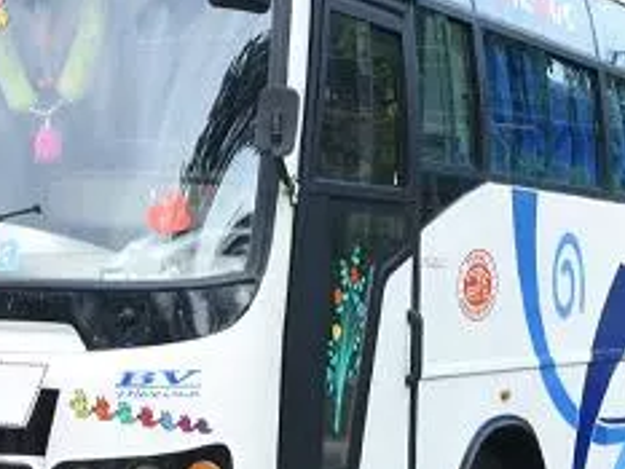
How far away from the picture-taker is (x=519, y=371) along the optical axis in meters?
6.77

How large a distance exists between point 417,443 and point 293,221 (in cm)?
125

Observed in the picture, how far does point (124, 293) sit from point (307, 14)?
114 cm

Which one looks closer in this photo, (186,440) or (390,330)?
(186,440)

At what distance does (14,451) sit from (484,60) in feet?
9.13

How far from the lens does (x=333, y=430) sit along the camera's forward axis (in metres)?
5.26

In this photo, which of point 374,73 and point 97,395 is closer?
point 97,395

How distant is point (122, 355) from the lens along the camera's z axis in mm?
4738

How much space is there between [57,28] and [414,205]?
1495 millimetres

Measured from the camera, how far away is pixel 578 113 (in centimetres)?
760

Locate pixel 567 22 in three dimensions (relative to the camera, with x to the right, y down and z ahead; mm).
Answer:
(1220, -1017, 7681)

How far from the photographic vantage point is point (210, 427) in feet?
15.5

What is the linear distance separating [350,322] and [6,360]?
1202 mm

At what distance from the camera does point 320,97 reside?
17.2 feet

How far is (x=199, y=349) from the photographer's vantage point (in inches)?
186

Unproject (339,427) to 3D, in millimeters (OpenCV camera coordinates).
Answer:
(89, 649, 5299)

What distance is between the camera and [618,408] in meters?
7.97

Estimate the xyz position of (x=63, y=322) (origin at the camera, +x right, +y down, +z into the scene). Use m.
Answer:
(-0.77, 0.27, 4.81)

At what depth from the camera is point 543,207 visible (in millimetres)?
7038

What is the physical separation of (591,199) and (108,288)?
3.47 metres
